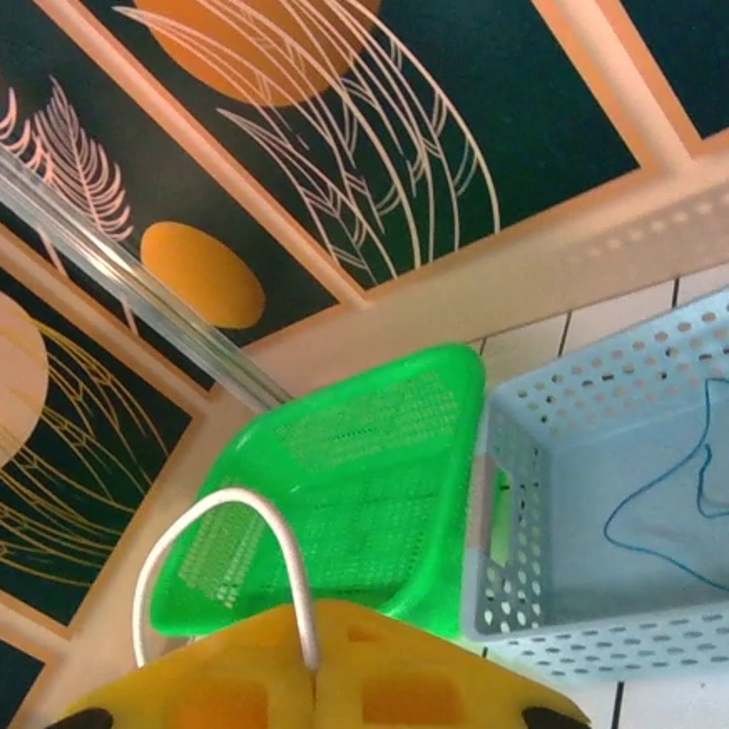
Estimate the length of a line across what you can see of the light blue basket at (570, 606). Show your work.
True size ≈ 21.8 cm
Edge pixels: (647, 323), (647, 672)
Apparent size = 672 - 323 = 349 px
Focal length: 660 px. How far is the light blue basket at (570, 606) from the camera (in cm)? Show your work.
Distance from the camera = focal length · true size / apparent size = 660 · 21.8 / 349 = 41.2 cm
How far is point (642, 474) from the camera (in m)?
0.46
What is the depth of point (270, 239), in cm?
73.1
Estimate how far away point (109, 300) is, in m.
0.87
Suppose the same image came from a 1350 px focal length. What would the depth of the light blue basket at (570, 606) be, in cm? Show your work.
Distance from the camera = focal length · true size / apparent size = 1350 · 21.8 / 349 = 84.3 cm
